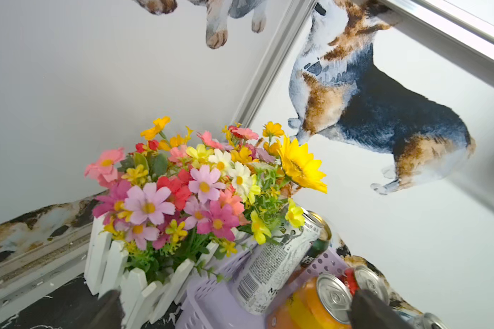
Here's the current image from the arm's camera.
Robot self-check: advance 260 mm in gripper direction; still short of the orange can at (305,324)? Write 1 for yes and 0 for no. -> 0
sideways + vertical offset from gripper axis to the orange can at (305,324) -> Right 3.0 in / down 7.6 in.
